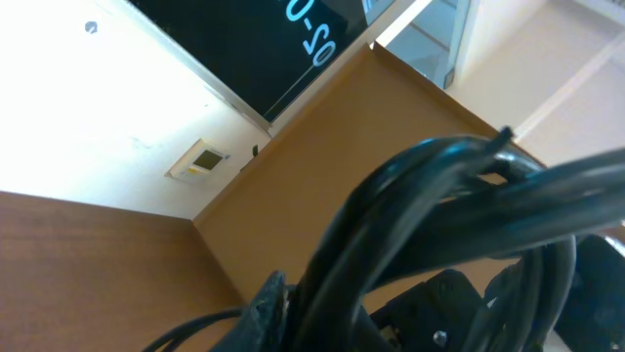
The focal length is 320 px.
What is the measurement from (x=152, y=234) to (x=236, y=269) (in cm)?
26.2

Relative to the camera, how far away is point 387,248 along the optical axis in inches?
2.78

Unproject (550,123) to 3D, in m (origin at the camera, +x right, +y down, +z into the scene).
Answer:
(1.417, -0.317, 1.875)

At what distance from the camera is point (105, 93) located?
0.554 meters

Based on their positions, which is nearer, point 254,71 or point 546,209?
point 546,209

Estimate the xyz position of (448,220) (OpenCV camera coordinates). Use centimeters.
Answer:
(3.1, 1.0, 7.3)

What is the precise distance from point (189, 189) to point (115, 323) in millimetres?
425

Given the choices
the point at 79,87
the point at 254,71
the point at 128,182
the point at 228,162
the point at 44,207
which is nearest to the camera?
the point at 79,87

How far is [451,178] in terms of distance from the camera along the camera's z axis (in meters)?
0.074

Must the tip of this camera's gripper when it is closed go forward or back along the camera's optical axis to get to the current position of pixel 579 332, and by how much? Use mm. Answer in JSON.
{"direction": "forward", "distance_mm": 46}

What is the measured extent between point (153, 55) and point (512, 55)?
2050 mm

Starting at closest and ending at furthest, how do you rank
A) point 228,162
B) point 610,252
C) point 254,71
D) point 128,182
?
point 610,252, point 128,182, point 254,71, point 228,162

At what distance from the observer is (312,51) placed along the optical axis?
909mm

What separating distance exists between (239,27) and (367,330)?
74.5 cm

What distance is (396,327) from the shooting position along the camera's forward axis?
17.4cm

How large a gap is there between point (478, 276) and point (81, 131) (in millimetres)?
863

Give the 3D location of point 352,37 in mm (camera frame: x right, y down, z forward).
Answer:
(120, -430, 979)

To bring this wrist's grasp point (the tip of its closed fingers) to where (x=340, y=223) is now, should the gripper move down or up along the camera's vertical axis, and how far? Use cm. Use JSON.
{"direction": "up", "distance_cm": 2.2}

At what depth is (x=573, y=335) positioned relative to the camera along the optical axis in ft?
0.469

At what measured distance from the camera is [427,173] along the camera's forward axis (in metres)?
0.073

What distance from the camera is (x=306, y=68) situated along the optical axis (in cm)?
94.3

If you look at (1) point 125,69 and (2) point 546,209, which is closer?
(2) point 546,209

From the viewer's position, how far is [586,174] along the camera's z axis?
0.070 metres

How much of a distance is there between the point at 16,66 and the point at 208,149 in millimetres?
417

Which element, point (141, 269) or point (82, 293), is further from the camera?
point (141, 269)

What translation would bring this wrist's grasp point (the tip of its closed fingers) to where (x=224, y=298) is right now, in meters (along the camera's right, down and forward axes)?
(-0.234, 0.288, 0.739)

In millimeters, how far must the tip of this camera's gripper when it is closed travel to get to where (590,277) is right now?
134
